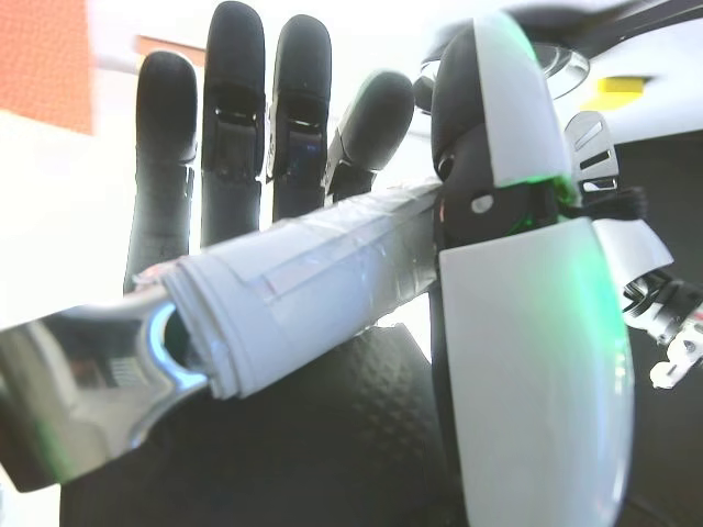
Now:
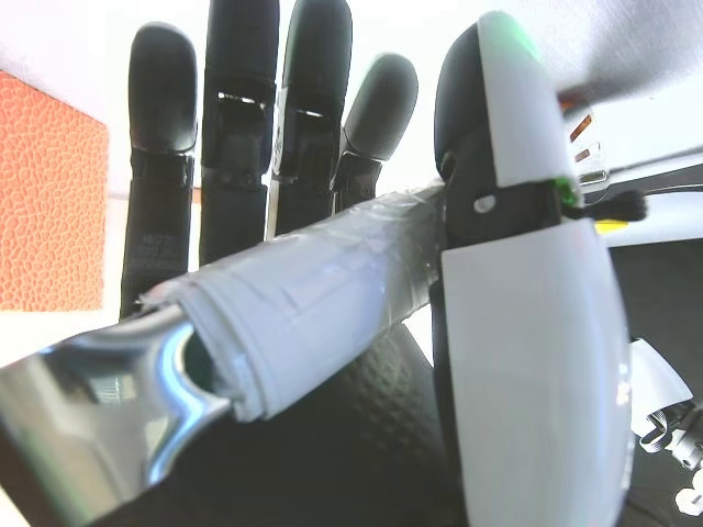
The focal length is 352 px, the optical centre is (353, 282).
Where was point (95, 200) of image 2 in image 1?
[77, 22]
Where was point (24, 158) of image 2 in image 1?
out of view
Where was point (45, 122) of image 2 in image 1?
out of view
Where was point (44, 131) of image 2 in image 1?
out of view
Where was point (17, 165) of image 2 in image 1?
out of view
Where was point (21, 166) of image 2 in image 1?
out of view
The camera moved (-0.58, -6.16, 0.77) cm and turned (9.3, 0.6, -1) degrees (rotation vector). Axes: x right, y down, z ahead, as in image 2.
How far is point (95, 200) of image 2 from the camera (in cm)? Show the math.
In image 1: (77, 22)
Lens distortion: too large to triangulate
Depth ≈ 16.9 cm
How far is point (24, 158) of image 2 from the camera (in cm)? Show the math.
In image 1: out of view, so can't triangulate
Depth ≈ 13.8 cm
